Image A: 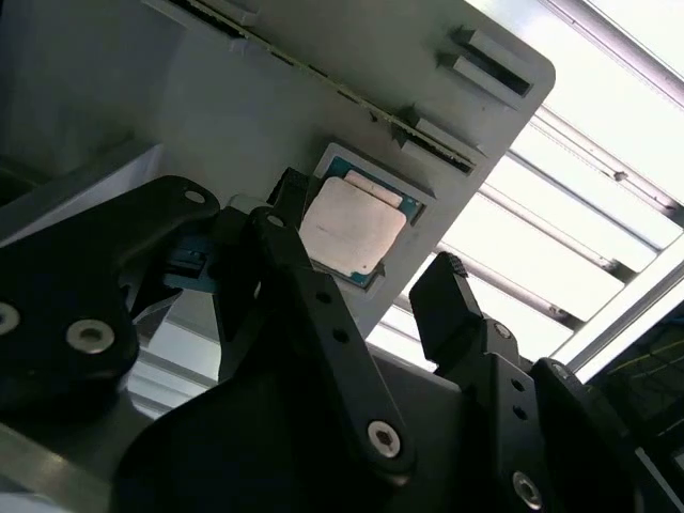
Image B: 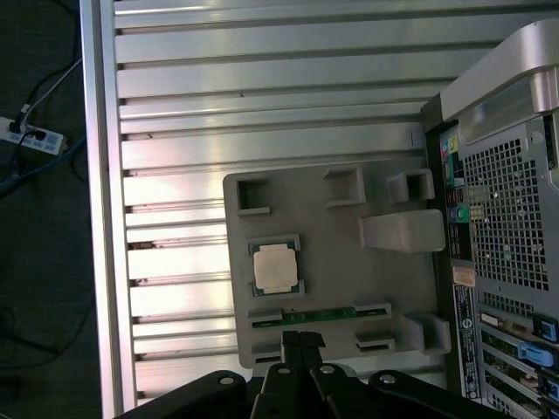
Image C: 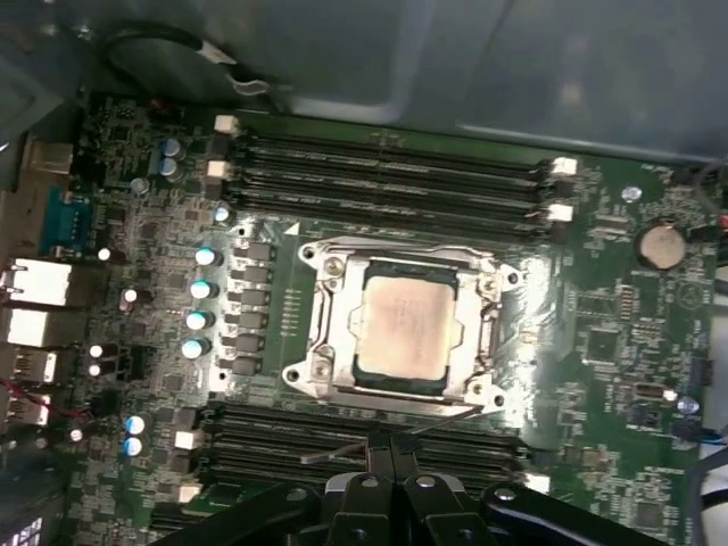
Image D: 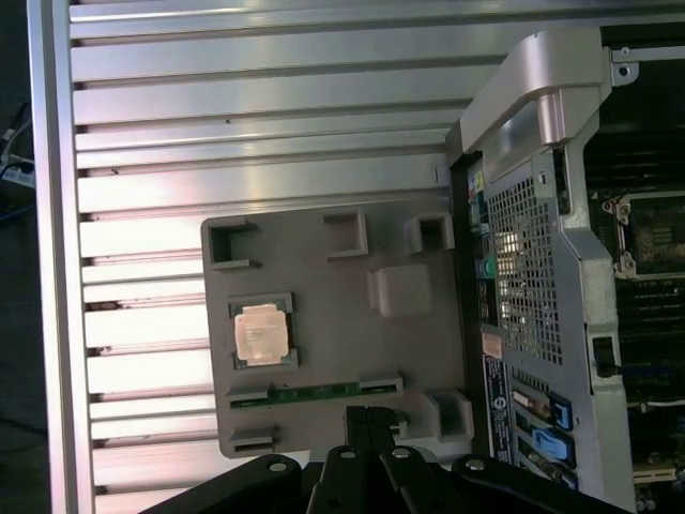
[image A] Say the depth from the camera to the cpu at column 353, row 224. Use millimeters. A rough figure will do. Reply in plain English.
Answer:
The distance between the camera and the cpu at column 353, row 224 comes out to 199 millimetres.
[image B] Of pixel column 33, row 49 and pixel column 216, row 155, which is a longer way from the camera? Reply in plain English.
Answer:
Seen from the camera, of pixel column 33, row 49 and pixel column 216, row 155 the further one is pixel column 33, row 49.
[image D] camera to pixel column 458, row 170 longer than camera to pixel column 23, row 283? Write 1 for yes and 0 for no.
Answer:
0
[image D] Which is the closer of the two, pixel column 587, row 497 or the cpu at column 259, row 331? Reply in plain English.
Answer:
The nearer to the camera, of pixel column 587, row 497 and the cpu at column 259, row 331, is pixel column 587, row 497.
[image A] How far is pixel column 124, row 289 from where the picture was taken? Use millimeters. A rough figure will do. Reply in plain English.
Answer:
Pixel column 124, row 289 lies at roughly 83 millimetres from the camera.
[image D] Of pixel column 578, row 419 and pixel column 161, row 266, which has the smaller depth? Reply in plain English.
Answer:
Between pixel column 161, row 266 and pixel column 578, row 419, the nearer to the camera turns out to be pixel column 578, row 419.
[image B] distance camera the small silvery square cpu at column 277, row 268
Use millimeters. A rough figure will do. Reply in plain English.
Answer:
The camera is separated from the small silvery square cpu at column 277, row 268 by 352 millimetres.
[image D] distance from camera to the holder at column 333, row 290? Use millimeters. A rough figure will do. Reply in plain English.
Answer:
The holder at column 333, row 290 is at a depth of 368 millimetres.
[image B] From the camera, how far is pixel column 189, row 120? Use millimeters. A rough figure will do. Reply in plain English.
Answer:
Pixel column 189, row 120 has a depth from the camera of 378 millimetres.
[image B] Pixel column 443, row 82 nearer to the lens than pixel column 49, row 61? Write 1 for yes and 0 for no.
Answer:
1
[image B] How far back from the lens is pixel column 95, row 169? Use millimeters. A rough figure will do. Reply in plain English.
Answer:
Looking through the camera, pixel column 95, row 169 is about 371 millimetres away.
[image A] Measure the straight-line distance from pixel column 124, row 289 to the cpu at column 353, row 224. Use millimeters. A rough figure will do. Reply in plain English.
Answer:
The real-world distance between pixel column 124, row 289 and the cpu at column 353, row 224 is approximately 127 millimetres.
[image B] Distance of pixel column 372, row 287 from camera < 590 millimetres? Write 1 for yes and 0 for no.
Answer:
1
